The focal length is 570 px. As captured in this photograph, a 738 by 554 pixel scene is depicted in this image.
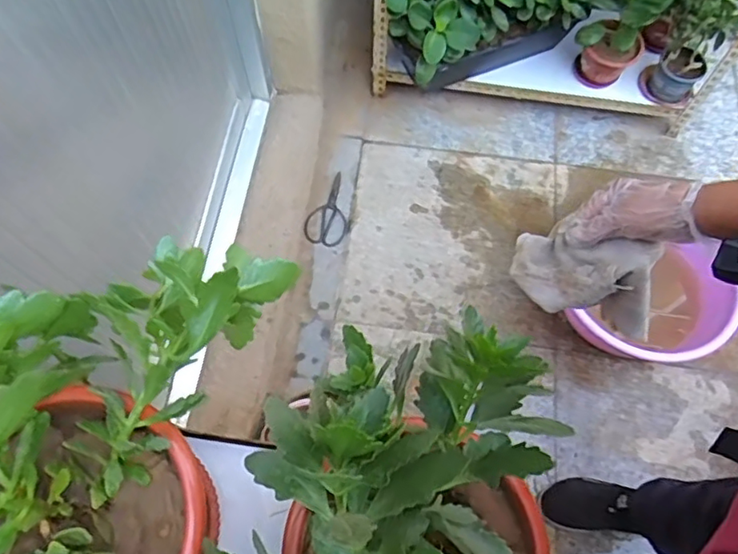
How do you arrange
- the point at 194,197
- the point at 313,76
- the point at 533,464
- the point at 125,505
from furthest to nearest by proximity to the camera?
the point at 313,76 > the point at 194,197 > the point at 125,505 > the point at 533,464

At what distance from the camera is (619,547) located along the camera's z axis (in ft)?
3.50

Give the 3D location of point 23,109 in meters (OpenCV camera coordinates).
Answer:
(-0.368, -0.179, 0.610)

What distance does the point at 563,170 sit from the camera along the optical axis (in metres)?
1.36

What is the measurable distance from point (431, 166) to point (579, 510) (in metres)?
0.81

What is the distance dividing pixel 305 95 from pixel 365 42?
276mm

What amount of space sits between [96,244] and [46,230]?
0.12 metres

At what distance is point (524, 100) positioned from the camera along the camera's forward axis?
4.543ft

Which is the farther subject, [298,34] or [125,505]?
[298,34]

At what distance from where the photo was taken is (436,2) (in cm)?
112.0

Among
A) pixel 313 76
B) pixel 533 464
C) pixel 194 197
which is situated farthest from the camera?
pixel 313 76

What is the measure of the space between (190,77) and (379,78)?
0.52 meters

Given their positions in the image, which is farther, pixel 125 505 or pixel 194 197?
pixel 194 197

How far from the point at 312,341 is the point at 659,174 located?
921mm

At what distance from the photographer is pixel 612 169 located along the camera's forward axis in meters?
1.37

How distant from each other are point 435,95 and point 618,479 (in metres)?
0.94

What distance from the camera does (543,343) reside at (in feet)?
3.96

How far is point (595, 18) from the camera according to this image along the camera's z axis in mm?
1238

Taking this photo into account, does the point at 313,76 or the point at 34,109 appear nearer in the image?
the point at 34,109

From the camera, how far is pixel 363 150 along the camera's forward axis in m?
1.39

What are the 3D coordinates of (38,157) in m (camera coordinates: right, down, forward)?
(-0.374, -0.136, 0.648)

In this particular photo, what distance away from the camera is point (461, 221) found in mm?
1325

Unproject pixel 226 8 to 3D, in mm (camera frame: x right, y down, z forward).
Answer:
(-265, -502, 1068)
